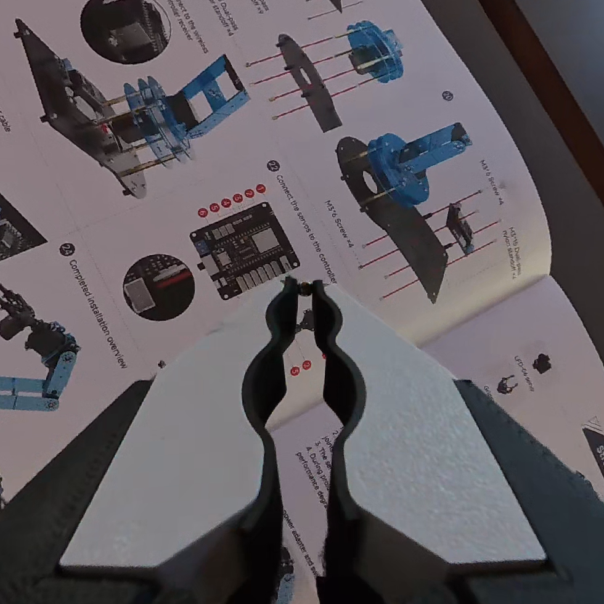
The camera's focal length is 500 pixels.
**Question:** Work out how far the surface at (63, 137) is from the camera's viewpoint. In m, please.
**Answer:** 0.197 m

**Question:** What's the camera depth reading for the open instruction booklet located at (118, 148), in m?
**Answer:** 0.200 m

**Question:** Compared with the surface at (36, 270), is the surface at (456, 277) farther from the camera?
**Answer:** yes

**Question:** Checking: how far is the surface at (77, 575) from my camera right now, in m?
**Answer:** 0.062 m

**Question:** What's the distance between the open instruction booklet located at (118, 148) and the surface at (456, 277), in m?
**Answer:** 0.149 m

